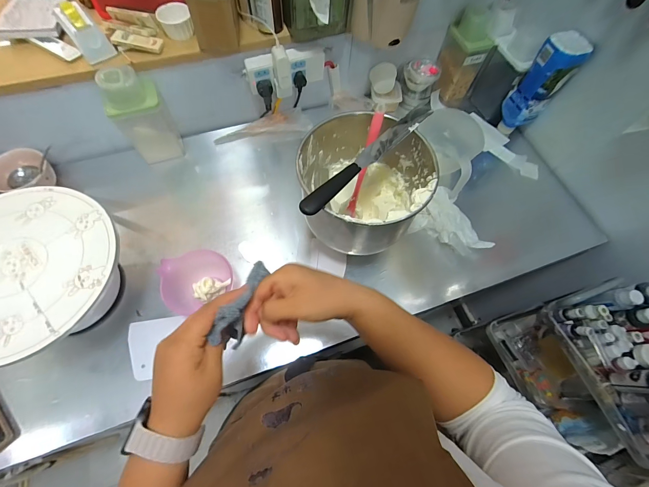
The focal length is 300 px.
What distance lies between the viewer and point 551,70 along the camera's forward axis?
2.232ft

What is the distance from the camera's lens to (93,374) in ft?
1.77

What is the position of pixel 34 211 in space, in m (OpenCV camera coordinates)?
(-0.488, -0.054, 0.510)

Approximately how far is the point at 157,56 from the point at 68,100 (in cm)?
20.3

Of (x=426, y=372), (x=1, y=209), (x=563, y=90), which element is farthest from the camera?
(x=563, y=90)

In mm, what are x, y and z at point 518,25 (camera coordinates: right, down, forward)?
(503, -565, 786)

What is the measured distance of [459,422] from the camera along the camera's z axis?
345 millimetres

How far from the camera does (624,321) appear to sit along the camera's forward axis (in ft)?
2.04

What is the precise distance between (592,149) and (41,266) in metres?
1.17

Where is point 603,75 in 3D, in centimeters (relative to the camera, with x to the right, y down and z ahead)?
(61.8, -37.2, 67.1)

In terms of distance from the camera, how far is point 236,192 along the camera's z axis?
730 millimetres

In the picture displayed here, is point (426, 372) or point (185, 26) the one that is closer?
point (426, 372)

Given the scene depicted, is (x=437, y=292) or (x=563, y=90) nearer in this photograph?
(x=563, y=90)

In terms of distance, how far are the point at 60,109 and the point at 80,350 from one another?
19.12 inches

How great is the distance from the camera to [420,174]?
0.56 metres

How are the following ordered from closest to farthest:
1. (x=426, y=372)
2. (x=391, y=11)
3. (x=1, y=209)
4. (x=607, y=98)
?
(x=426, y=372) < (x=1, y=209) < (x=391, y=11) < (x=607, y=98)

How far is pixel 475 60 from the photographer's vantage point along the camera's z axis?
79.8cm

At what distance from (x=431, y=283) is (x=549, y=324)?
71.5cm

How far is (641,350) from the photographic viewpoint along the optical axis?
1.939 feet

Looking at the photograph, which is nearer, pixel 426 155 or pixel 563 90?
pixel 426 155

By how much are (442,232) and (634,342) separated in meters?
0.45

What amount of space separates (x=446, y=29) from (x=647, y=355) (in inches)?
34.09

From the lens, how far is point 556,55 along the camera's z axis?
0.66 metres
